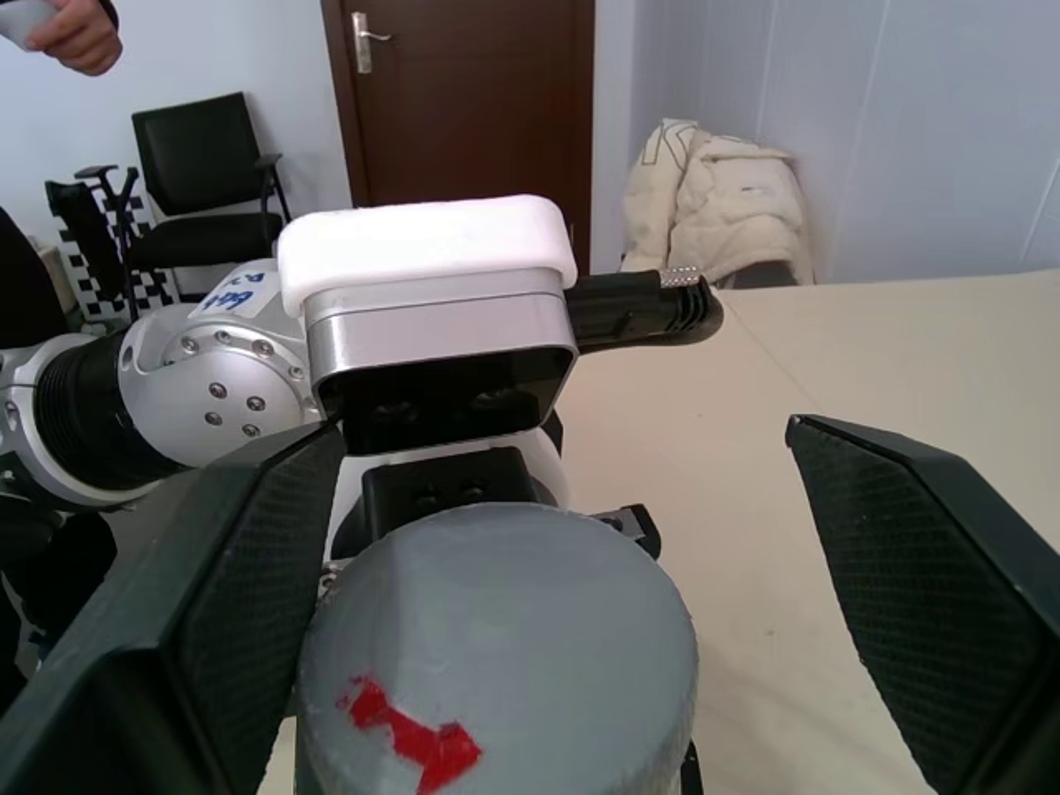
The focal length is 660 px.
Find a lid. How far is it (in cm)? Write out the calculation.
Location: (497, 623)
Edges: (303, 649), (696, 649)
Size in pixels = 696 − 303 = 393 px
Real size ≈ 4.7 cm
Depth = focal length × real size / size in pixels = 660 × 4.7 / 393 = 7.9 cm
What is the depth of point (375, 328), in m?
0.10
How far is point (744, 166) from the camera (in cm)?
113.4
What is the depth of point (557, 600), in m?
0.08
